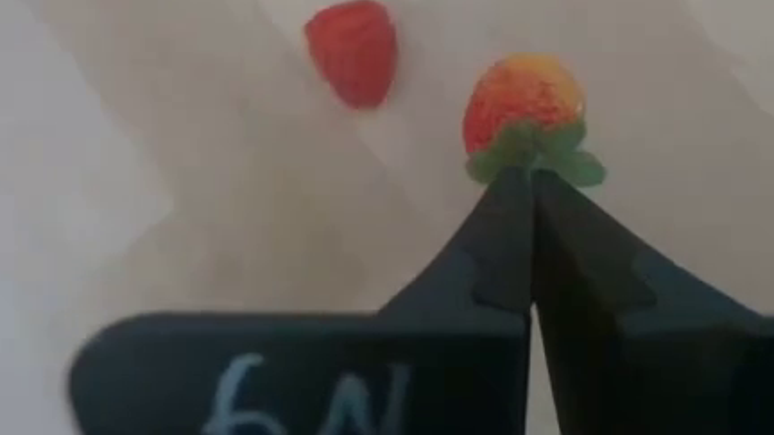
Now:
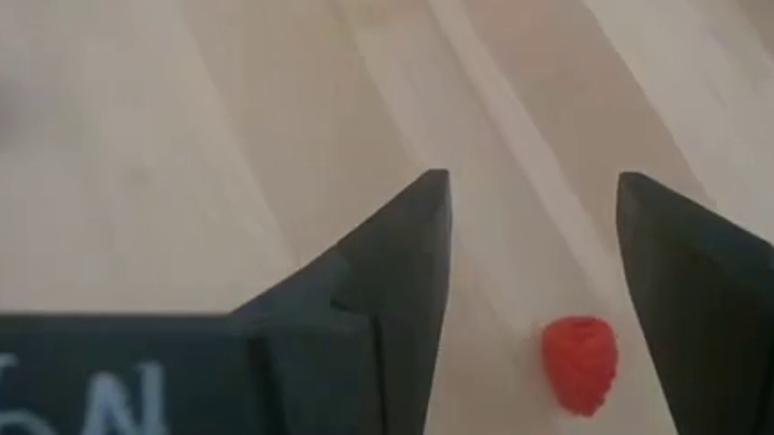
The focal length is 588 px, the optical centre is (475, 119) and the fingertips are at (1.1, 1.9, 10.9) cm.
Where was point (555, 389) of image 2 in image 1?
[329, 81]
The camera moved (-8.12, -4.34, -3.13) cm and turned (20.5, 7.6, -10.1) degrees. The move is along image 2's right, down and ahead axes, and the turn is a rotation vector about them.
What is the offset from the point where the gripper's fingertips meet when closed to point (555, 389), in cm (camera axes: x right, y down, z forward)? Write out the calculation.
Same point in image 1: (329, 81)
Lens distortion: small
Corrected for the turn = (329, 81) rotated by (-20.5, -7.6, 10.1) degrees = (226, 264)
Shift in x = 226 - 555 = -329 px
Pixels from centre = 226 - 475 = -249 px
Depth = (focal length · move right - pixels from centre · move ahead) / shift = (588 · (-8.12) - (-249) · (-3.13)) / (-329) = (-4774.56 - 779.37) / (-329) = -5553.93 / (-329) = 16.9 cm
Right of the camera = (x - centre x) · depth / focal length = (555 - 475) · 16.9 / 588 = 2.3 cm
Down from the camera = (y - centre y) · depth / focal length = (389 - 119) · 16.9 / 588 = 7.8 cm
From the fingertips = (right, down, depth) - fingertips = (2.3, 7.8, 16.9) - (1.1, 1.9, 10.9) = (1.2, 5.9, 6.0) cm
Between the fingers? no
